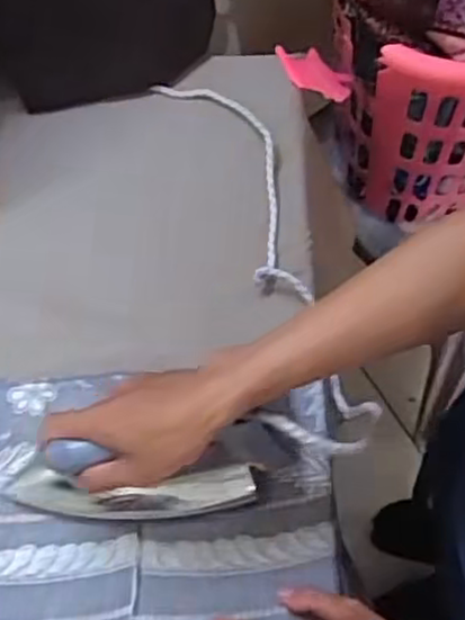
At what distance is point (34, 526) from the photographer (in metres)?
0.651

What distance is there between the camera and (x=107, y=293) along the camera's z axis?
0.724m

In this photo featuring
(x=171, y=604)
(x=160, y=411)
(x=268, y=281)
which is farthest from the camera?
(x=268, y=281)

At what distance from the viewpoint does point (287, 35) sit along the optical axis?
3.544 ft

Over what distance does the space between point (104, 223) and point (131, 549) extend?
284 mm

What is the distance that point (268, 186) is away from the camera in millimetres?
732

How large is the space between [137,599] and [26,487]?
0.402 feet

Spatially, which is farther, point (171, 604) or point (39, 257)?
point (39, 257)

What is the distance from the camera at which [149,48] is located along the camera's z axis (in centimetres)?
73.9

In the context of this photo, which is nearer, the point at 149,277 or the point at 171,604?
the point at 171,604

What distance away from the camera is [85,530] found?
642mm

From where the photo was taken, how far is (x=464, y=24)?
30.42 inches

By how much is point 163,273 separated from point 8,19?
25.7 cm

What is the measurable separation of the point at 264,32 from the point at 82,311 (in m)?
0.546

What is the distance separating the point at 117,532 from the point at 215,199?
0.976ft

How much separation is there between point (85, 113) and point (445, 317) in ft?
1.523

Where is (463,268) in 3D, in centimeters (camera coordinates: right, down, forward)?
(13.5, -2.5, 44.4)

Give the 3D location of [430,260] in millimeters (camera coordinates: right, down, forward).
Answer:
(119, -30, 455)

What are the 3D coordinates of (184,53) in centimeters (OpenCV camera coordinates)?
(-4.9, -26.1, 77.0)

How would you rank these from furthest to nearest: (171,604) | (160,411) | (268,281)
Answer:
(268,281), (171,604), (160,411)

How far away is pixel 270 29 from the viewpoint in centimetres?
106.0

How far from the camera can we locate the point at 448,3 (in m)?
0.770

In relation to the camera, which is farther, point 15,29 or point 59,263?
point 59,263
